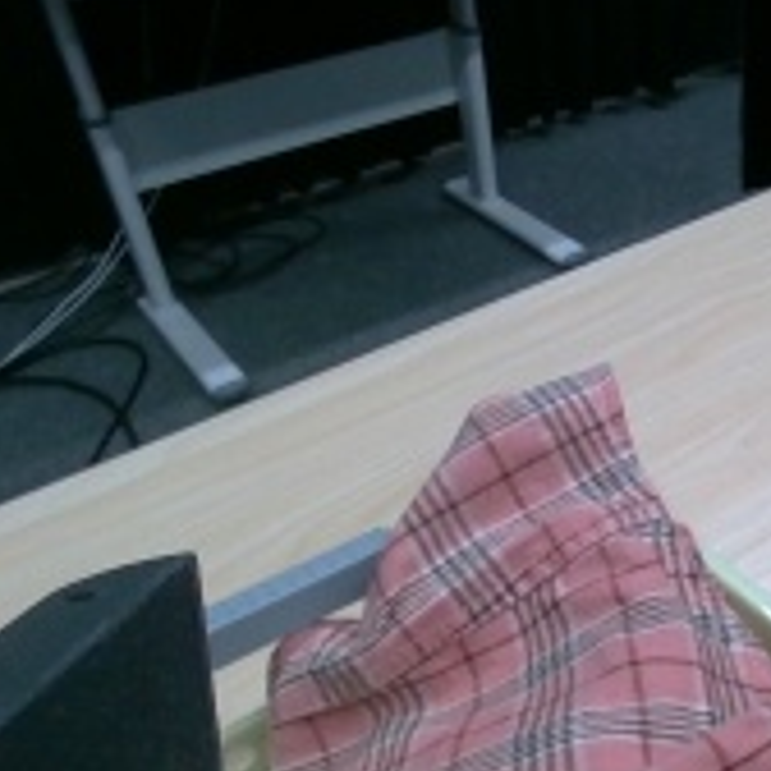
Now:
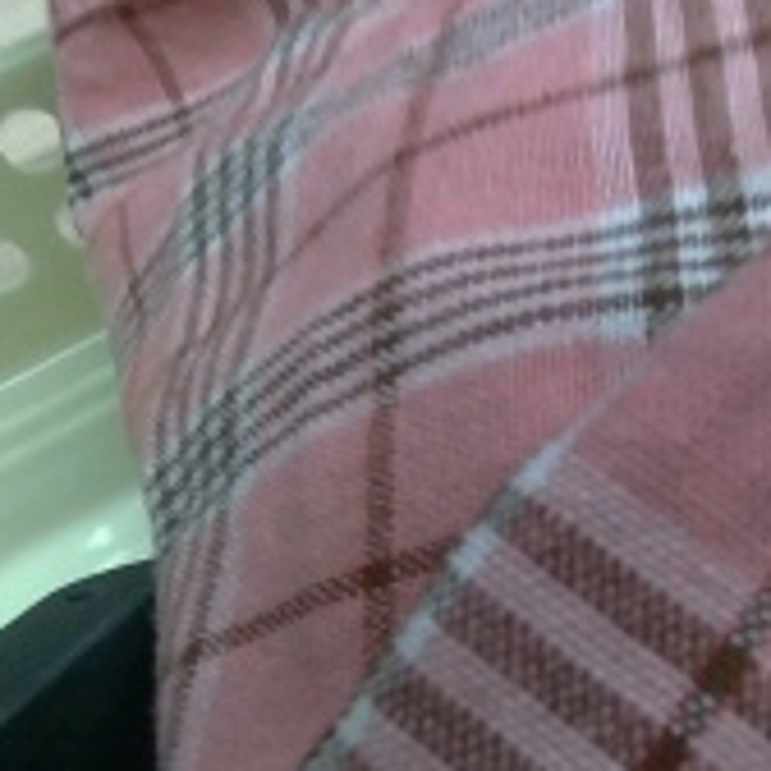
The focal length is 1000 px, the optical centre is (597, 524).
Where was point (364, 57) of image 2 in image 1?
[421, 763]
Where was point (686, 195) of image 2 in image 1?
out of view
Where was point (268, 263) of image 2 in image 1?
out of view
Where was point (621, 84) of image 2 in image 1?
out of view
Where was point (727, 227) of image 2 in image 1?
out of view
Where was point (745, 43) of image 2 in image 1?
out of view
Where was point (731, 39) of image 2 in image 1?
out of view
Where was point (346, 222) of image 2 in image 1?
out of view
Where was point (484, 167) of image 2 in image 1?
out of view
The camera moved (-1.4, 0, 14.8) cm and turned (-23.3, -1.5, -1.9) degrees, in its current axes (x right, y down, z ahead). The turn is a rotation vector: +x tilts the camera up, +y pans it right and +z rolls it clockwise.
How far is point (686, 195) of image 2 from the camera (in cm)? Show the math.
Same point in image 1: out of view, so can't triangulate
Depth by eye ≈ 5.9 cm
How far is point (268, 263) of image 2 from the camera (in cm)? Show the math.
Same point in image 1: out of view, so can't triangulate
Depth by eye ≈ 8.0 cm
